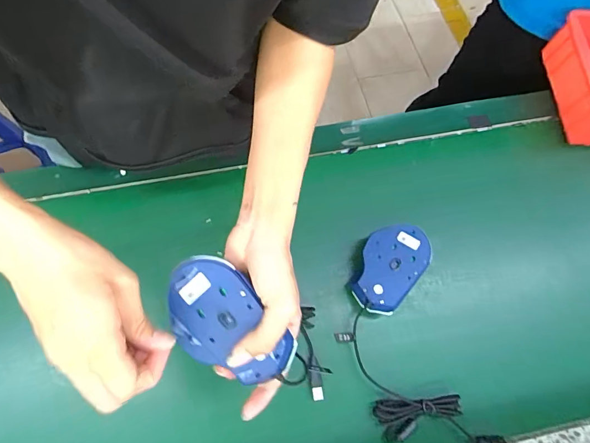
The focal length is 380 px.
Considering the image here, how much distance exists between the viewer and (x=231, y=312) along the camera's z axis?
1.047 feet

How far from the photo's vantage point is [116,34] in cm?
23.9

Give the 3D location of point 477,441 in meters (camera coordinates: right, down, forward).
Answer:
(0.198, 0.241, 0.459)

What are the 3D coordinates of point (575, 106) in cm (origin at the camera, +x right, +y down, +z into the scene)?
(41.5, -17.5, 60.1)

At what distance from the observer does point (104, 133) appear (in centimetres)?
37.5

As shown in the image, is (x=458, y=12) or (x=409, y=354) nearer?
(x=409, y=354)

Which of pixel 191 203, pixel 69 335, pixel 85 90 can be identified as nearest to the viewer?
pixel 69 335

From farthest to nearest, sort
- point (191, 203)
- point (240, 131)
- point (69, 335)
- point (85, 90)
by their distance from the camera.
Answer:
point (191, 203), point (240, 131), point (85, 90), point (69, 335)

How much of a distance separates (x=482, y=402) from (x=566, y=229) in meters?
0.35

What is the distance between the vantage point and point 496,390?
49.1cm

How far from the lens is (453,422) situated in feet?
1.52

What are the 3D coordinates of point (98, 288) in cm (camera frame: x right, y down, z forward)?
(-13.3, 4.5, 24.8)

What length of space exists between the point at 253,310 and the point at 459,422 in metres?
0.30

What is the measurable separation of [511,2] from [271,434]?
0.80m

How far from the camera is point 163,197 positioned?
1.925ft

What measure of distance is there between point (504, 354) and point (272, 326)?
1.146ft

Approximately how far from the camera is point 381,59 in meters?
1.65

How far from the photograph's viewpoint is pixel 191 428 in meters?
0.52

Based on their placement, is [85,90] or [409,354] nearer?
[85,90]

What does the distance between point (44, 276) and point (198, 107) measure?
0.21 meters

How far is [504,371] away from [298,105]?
413 millimetres

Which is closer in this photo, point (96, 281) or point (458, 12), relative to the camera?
point (96, 281)

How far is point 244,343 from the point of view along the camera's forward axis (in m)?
0.30
